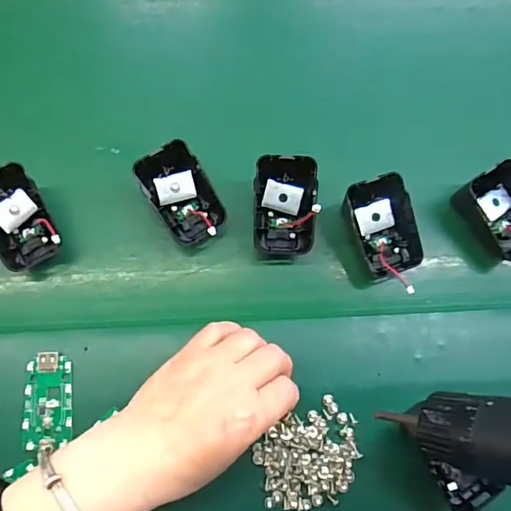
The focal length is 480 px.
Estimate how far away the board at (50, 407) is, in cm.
32.6
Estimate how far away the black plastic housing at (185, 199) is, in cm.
34.9
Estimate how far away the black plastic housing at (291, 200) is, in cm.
35.1
